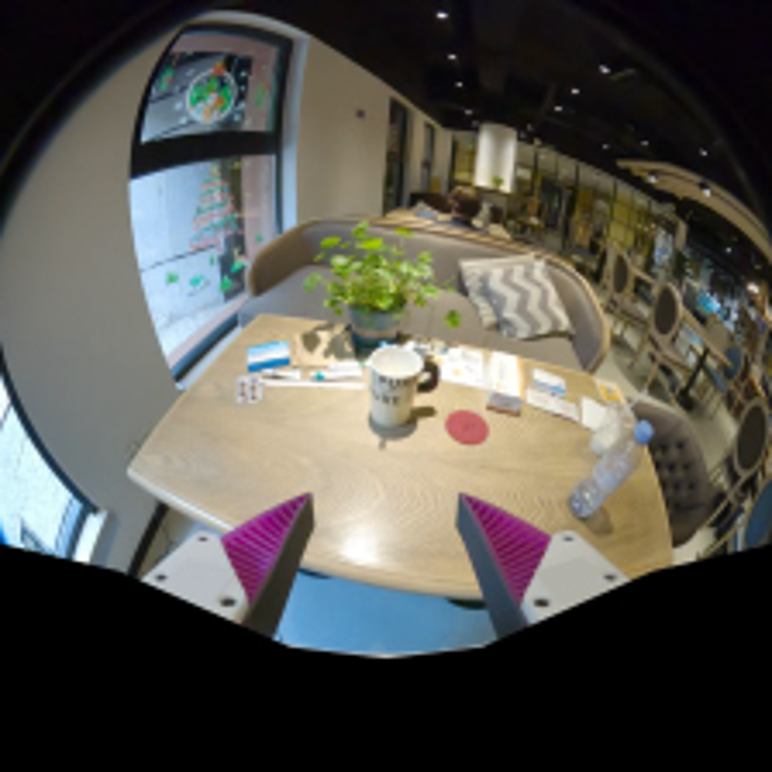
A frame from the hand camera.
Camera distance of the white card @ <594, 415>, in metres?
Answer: 0.636
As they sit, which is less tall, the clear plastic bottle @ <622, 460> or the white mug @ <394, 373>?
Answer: white mug
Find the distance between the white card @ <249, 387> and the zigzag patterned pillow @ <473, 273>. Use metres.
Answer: 1.248
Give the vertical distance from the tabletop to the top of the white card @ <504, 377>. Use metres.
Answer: 0.052
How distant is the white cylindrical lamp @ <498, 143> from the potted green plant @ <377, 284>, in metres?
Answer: 5.157
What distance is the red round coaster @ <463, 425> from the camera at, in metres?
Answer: 0.588
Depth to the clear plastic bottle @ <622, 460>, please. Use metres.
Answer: 0.346
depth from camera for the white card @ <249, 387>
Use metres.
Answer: 0.623
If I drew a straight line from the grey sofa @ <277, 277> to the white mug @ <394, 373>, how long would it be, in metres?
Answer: 1.228
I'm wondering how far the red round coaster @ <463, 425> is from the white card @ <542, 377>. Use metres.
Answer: 0.287
